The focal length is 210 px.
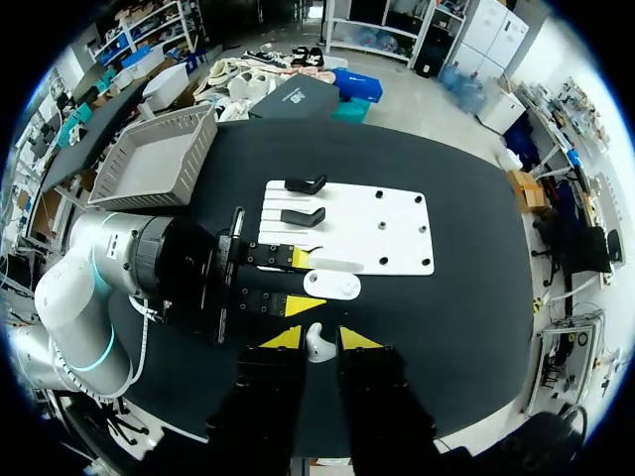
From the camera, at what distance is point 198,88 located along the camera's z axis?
72.2cm

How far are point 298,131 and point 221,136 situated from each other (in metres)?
0.182

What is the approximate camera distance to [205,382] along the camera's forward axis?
0.263 metres

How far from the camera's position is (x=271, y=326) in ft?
0.982

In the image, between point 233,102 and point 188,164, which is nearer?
point 188,164

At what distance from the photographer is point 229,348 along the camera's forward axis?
0.284 m

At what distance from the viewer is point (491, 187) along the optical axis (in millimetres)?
408

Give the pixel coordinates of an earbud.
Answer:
(316, 345)

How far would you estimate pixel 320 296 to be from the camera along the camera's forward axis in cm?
17.7

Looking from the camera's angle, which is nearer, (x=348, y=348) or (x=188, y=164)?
(x=348, y=348)

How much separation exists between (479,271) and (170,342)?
0.614m

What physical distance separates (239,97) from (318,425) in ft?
3.643

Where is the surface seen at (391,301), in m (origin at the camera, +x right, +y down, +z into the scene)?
(0.113, 0.086, 0.319)

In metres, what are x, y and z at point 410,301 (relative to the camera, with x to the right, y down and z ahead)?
(0.148, 0.089, 0.320)

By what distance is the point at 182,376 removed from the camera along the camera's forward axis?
0.260m

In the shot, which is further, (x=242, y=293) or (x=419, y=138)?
(x=419, y=138)

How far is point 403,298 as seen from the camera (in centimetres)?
32.1

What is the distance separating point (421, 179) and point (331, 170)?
19.0 cm
